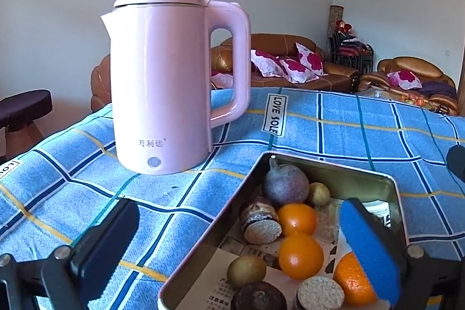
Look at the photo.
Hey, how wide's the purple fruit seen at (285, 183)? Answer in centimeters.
Close to 4.6 centimeters.

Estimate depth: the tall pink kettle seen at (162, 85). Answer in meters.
Estimated at 0.262 meters.

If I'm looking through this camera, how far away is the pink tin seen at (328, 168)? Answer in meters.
That's 0.245 meters.

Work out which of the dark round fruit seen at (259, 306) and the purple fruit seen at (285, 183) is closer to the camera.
Going with the dark round fruit.

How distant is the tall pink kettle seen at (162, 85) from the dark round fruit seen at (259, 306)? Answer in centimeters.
They're about 23.5 centimeters apart.

